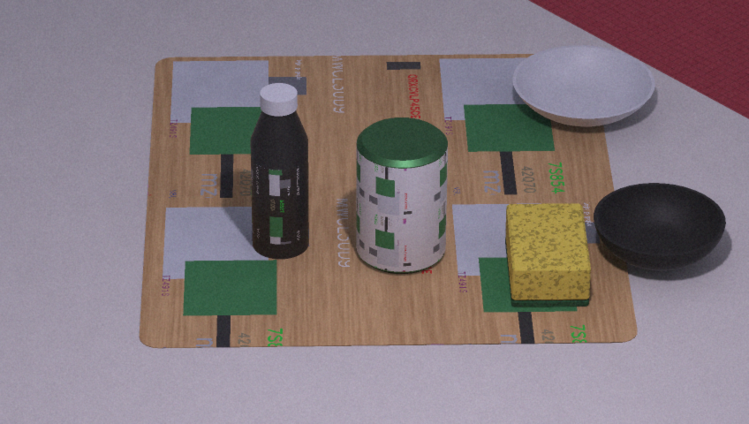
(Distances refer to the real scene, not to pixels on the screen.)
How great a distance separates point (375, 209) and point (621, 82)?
0.36 metres

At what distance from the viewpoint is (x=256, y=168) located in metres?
2.57

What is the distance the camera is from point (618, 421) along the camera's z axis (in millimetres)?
2431

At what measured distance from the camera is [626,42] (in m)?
4.55

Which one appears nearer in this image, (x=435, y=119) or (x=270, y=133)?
(x=270, y=133)

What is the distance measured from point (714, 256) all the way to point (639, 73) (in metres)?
0.26

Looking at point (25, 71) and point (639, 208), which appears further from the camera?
point (25, 71)

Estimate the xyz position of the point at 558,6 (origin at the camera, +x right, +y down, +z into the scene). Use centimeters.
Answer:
(27.0, -30.1, 464.0)

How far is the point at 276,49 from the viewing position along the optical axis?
2.90 meters

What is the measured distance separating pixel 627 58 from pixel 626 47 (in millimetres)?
1716

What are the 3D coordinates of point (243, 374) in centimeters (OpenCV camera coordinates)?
(-10.3, 12.7, 247.9)

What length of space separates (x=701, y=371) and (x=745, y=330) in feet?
0.22

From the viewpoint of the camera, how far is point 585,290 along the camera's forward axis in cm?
254.7

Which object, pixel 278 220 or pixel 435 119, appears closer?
pixel 278 220

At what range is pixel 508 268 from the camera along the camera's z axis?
8.509 ft

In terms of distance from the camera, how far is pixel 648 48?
454.1 centimetres

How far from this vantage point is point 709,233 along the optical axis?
103.10 inches
